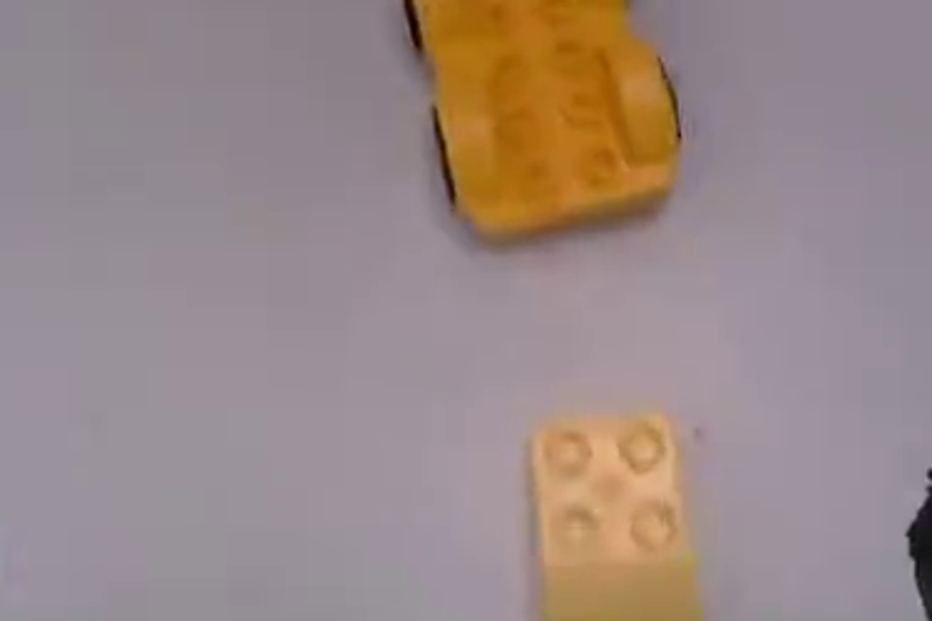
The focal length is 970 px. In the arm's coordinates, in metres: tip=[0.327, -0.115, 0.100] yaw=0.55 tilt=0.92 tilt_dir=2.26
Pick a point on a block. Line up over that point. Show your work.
Block: at (620, 532)
Spot straight below the gripper: (560, 591)
Error right in the image ≈ 0.013 m
Error up in the image ≈ 0.012 m
Image right, in the arm's axes = (cos(yaw), sin(yaw)) = (cos(0.55), sin(0.55)) = (0.853, 0.523)
Image up, in the arm's axes = (-sin(yaw), cos(yaw)) = (-0.523, 0.853)
Move = error right × image right + error up × image up = 0.013 × (0.853, 0.523) + 0.012 × (-0.523, 0.853) = (0.005, 0.017) m
New position = tip + move = (0.327, -0.115) + (0.005, 0.017) = (0.332, -0.098) m
Distance to move = √(0.005² + 0.017²) = 0.018 m
Already lined up (within 0.02 m)? 0.018 < 0.02, so yes
